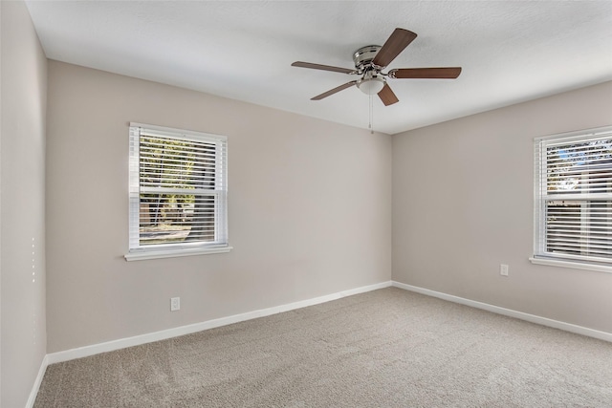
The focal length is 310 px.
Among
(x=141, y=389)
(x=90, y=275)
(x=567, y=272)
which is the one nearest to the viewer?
(x=141, y=389)

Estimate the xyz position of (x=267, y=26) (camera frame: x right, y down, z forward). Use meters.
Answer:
(-0.26, -1.18, 2.06)

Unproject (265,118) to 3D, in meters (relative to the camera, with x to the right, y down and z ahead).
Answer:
(-0.48, -1.01, 3.68)

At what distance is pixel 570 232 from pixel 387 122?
2423 mm

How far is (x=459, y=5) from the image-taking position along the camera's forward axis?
1.84 m

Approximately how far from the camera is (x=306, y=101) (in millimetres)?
3537

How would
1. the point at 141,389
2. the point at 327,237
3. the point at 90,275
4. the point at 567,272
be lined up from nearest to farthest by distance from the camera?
the point at 141,389
the point at 90,275
the point at 567,272
the point at 327,237

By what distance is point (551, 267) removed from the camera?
10.8 feet

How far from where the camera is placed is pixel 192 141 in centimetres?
318

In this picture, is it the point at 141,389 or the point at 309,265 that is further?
the point at 309,265

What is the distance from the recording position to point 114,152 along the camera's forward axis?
2754 millimetres

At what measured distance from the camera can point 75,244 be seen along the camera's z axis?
259 cm

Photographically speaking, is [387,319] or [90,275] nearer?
[90,275]

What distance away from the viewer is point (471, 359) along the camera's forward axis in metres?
2.61

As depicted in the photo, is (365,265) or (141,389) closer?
(141,389)

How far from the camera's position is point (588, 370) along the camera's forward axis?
8.01 feet

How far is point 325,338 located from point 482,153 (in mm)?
2923

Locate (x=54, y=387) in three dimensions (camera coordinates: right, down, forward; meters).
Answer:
(-1.76, 1.28, 2.18)

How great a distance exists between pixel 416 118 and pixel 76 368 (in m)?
4.39

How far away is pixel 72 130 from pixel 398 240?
4.30m

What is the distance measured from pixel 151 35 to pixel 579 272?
14.3ft

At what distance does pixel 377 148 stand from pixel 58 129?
12.8 feet

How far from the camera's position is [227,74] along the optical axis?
9.18 feet
